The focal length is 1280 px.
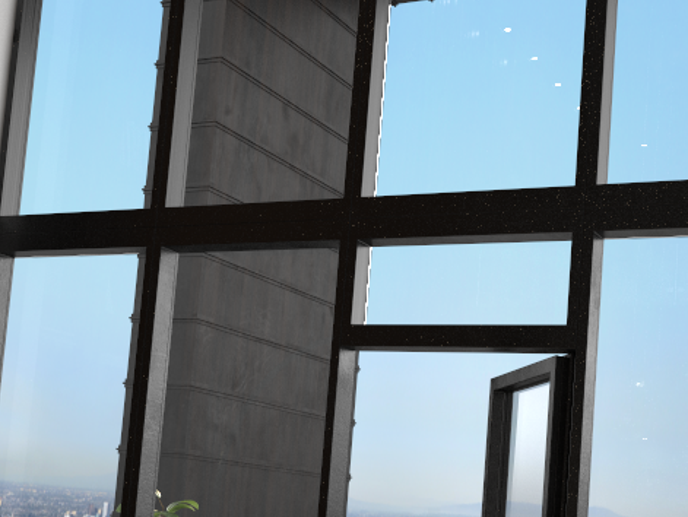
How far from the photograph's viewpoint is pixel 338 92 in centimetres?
491

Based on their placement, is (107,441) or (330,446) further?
(107,441)

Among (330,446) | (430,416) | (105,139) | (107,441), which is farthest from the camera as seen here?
(430,416)

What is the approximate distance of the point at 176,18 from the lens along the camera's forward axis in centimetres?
521

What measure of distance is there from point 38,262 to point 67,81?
795mm

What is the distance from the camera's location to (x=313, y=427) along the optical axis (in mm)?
4653

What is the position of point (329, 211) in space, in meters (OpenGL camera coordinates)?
(-0.06, 0.17, -4.70)

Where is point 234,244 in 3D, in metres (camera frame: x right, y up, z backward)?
(-0.42, 0.05, -4.87)

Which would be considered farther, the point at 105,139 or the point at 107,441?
the point at 105,139

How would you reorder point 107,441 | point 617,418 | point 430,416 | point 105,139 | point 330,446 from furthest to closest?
1. point 430,416
2. point 105,139
3. point 107,441
4. point 330,446
5. point 617,418

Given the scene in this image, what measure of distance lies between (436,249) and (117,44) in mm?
1777

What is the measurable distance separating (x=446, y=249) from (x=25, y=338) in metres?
1.92

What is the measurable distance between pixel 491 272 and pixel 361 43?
1.00 m

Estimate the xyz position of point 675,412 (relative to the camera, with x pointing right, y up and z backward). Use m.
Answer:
(1.05, -0.49, -4.09)

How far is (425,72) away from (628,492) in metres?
1.69

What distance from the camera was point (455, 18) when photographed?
15.6 feet

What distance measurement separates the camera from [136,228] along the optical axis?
5077 mm

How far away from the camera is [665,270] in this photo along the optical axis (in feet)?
13.8

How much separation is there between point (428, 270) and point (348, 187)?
0.43m

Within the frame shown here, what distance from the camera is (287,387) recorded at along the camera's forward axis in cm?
474

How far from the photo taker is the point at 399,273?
463cm

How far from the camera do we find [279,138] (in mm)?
4989

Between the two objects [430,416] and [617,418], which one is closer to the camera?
[617,418]
